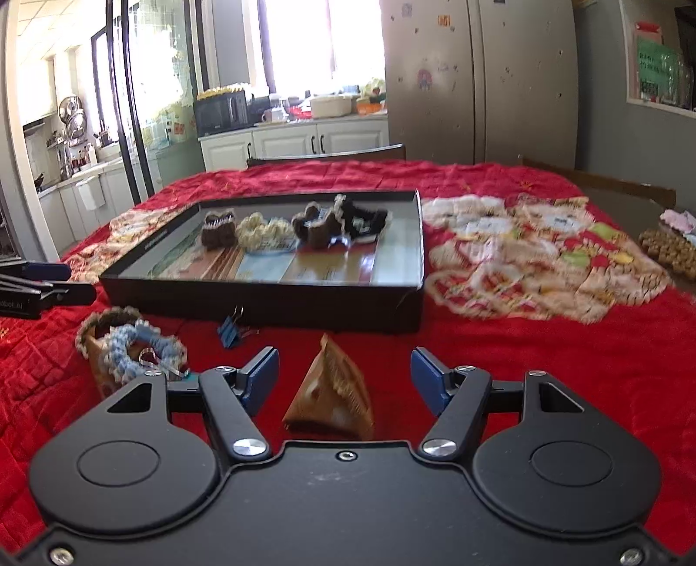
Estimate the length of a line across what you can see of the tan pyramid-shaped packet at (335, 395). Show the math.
True size ≈ 4.1 cm
Edge pixels: (303, 380), (373, 413)
Size in pixels = √((373 - 303)² + (413 - 380)²) = 77 px
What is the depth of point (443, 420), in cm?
6.6
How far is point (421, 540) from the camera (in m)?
0.03
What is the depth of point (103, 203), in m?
2.31
